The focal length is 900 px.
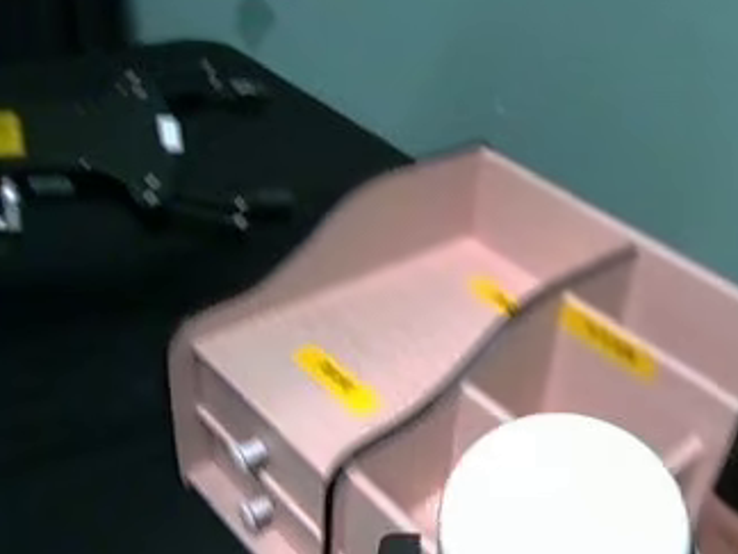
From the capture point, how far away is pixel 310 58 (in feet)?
2.819

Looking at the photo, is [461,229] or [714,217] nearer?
[461,229]

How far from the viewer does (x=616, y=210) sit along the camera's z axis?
2.025 ft

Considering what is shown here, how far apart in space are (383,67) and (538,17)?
189mm

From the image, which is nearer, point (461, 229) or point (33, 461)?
point (33, 461)

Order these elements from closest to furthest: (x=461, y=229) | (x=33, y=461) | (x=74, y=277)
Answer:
(x=33, y=461)
(x=461, y=229)
(x=74, y=277)

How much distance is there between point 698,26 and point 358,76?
0.356m

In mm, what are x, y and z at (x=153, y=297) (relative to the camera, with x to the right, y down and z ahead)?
(-132, 13, 581)

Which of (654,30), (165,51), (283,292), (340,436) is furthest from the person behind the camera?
(165,51)

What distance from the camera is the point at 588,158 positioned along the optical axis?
62.4 centimetres

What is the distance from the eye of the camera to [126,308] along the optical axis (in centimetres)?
57.0

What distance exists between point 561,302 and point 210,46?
671mm

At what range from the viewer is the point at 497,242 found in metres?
0.484

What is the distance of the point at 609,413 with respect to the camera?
38.1 centimetres

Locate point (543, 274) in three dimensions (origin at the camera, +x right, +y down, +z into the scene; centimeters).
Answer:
(9.2, -0.1, 46.4)

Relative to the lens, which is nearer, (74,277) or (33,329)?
(33,329)

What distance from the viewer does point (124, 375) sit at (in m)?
0.516

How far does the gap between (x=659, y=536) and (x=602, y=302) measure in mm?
302

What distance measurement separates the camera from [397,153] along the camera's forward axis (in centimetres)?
77.9

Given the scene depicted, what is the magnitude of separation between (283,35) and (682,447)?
65.1cm

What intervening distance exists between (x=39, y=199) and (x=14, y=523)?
150mm

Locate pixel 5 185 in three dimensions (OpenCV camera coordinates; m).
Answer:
(-0.163, -0.041, 0.433)

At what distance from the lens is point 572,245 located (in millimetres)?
440
